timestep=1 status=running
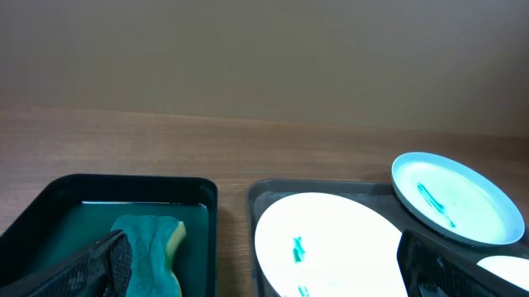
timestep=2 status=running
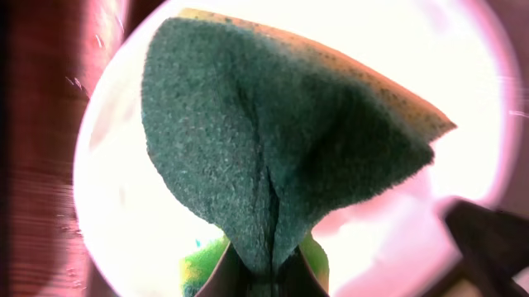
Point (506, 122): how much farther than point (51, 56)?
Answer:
Roughly 1.5 inches farther from the camera.
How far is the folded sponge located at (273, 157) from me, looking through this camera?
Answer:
Depth: 2.9 inches.
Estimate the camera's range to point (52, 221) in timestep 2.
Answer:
The camera is 5.5 inches from point (52, 221) in timestep 2.
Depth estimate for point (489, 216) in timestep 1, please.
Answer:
Estimated at 15.8 inches.
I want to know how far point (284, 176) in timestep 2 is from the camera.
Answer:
The depth is 2.9 inches.
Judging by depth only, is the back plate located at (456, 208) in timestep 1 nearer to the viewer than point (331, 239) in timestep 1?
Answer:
no
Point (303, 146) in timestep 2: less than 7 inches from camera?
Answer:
yes
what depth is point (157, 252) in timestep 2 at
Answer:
5.6 inches or so.
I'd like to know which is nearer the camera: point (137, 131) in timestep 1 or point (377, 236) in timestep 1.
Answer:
Point (377, 236) in timestep 1 is nearer.
